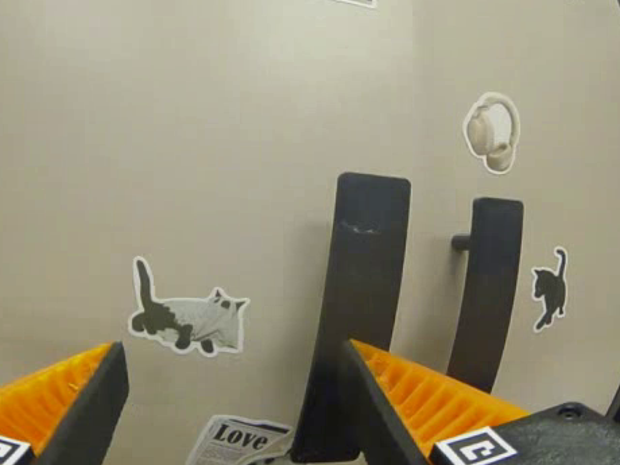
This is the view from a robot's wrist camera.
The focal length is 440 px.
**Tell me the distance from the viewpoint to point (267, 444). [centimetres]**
19.2

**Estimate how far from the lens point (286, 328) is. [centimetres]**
19.6

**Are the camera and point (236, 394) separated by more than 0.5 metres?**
no

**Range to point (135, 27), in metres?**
0.180

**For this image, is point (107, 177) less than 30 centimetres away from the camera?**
yes

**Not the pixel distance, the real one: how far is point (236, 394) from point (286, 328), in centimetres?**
4.3

